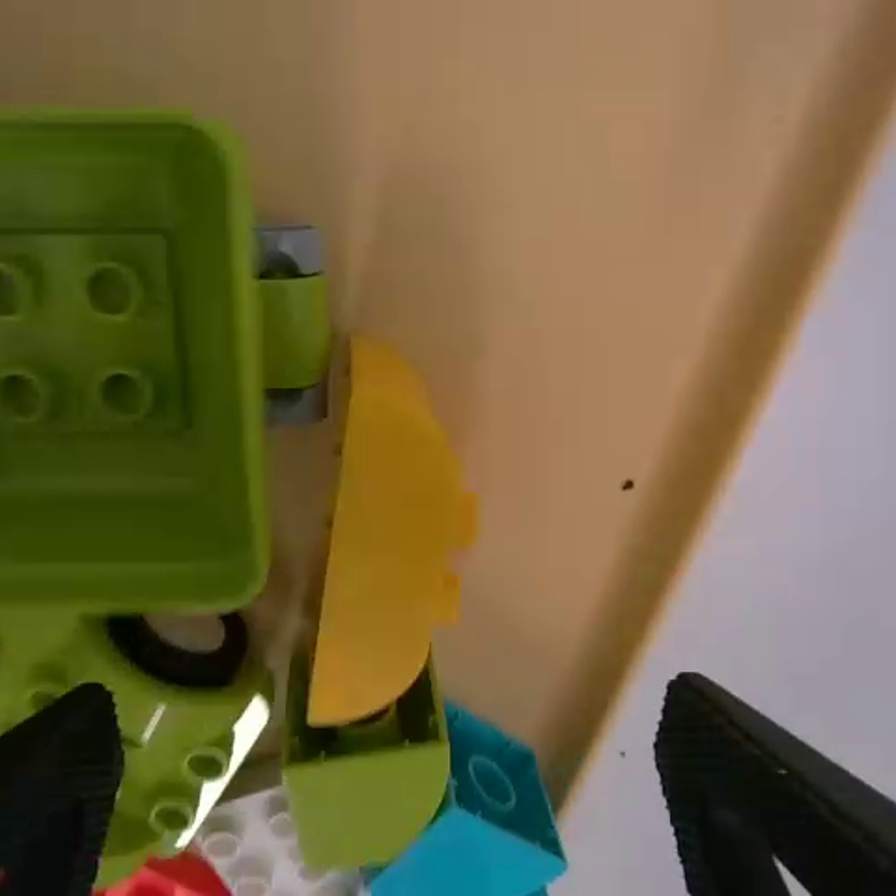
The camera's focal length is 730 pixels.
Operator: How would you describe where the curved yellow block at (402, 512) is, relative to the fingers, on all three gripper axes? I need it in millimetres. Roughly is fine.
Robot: right by 2 mm, up by 12 mm, forward by 32 mm
